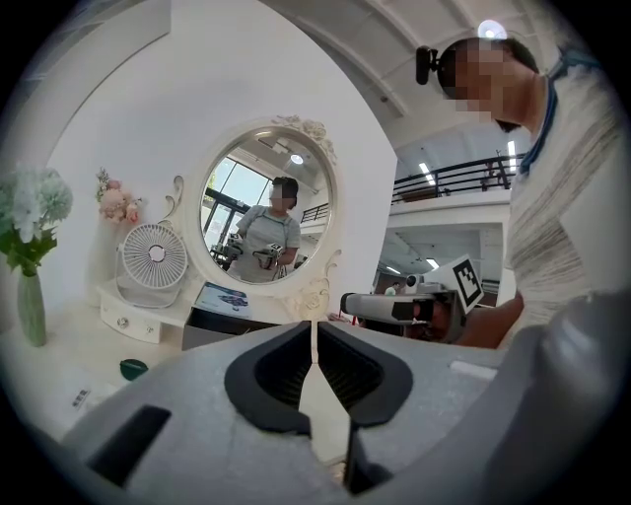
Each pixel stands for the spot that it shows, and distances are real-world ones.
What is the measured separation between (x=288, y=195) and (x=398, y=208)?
2.788 meters

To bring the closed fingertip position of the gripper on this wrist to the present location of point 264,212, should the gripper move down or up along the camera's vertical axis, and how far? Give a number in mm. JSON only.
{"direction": "up", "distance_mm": 181}

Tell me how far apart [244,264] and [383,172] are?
0.921 meters

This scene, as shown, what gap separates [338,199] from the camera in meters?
0.592

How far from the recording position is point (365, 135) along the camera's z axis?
0.713 m

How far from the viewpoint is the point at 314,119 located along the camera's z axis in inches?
19.89

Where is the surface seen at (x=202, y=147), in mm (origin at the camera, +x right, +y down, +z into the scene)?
(-336, -300, 330)

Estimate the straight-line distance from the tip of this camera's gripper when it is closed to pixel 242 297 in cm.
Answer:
34.0

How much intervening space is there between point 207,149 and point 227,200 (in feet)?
0.564

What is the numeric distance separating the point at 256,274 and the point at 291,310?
178 millimetres

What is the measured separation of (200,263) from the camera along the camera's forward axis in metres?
0.353

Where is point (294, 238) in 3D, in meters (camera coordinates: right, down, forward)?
(-0.080, -0.037, 0.562)

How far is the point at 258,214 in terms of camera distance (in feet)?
1.640

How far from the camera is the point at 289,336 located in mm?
78

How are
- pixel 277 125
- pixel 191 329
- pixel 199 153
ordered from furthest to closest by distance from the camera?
1. pixel 277 125
2. pixel 199 153
3. pixel 191 329

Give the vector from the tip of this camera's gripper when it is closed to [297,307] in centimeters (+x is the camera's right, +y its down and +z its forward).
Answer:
(-7.4, 16.5, 41.4)

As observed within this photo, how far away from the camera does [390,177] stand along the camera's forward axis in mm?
897

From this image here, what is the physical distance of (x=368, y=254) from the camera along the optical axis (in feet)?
2.479

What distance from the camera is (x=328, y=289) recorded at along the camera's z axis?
0.593 metres

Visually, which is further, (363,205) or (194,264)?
(363,205)

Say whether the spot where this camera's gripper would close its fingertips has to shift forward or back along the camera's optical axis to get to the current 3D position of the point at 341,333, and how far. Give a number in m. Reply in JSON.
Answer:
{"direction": "back", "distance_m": 0.024}

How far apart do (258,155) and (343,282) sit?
0.620 metres

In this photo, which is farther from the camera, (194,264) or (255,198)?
(255,198)

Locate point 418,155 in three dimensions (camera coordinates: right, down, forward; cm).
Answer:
(287.8, -258.6, 326.3)

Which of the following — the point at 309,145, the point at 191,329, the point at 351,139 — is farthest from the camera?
the point at 351,139

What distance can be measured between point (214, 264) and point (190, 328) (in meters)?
0.239
